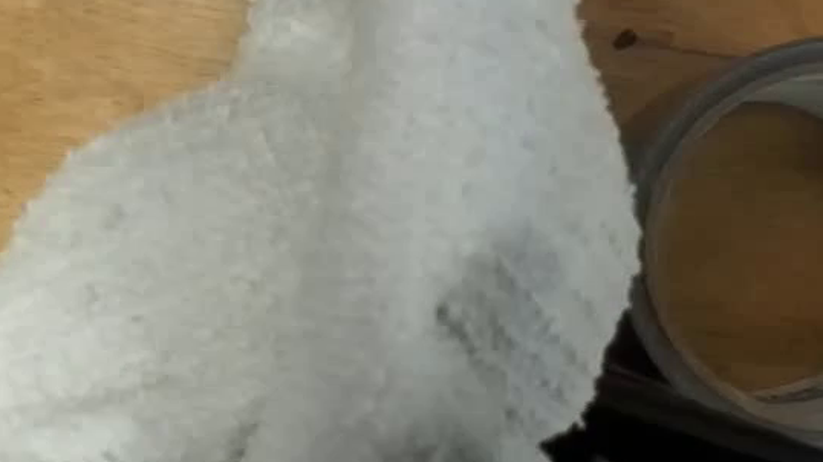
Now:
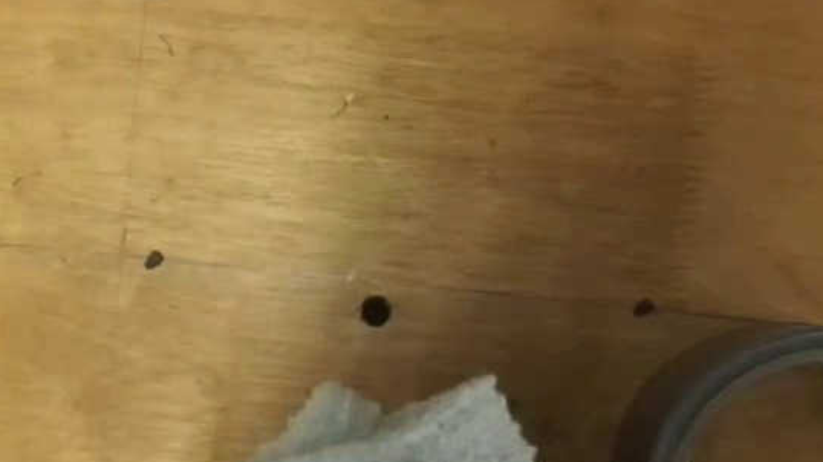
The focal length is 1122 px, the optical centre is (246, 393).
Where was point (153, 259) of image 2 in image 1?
out of view
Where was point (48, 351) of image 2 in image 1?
out of view
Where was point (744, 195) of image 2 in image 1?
out of view
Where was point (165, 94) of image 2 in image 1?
out of view
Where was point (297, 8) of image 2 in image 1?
out of view
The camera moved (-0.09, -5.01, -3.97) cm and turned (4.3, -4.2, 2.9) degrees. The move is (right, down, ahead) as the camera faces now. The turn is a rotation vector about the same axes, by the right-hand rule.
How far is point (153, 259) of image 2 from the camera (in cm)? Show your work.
Same point in image 1: out of view, so can't triangulate
Depth by eye ≈ 34.5 cm
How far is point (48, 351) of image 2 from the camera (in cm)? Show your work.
Same point in image 1: out of view, so can't triangulate
Depth by eye ≈ 35.1 cm
